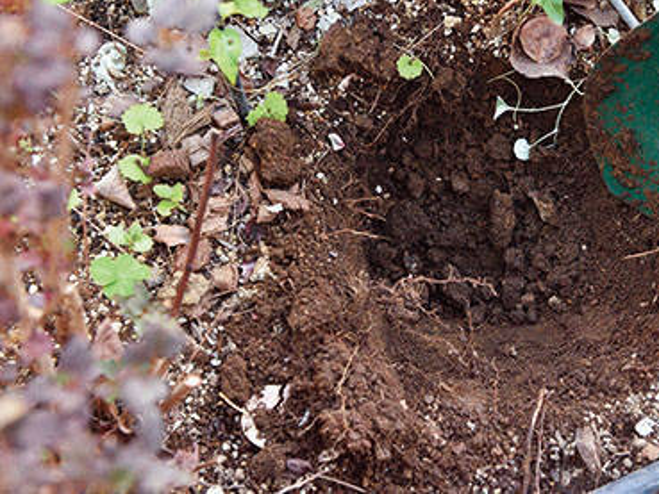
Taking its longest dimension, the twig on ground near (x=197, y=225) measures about 7.4 cm.
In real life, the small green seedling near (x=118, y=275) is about 2.8 cm long.
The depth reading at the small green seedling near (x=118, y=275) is 59.8 cm.
